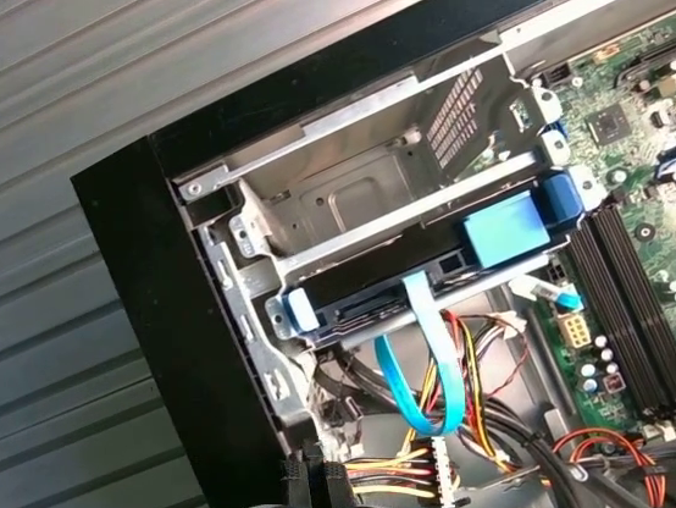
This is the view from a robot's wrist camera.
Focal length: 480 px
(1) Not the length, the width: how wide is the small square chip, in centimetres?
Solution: 2.3 cm
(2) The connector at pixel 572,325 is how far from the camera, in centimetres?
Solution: 30.1 cm
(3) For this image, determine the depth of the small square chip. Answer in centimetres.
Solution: 30.5 cm
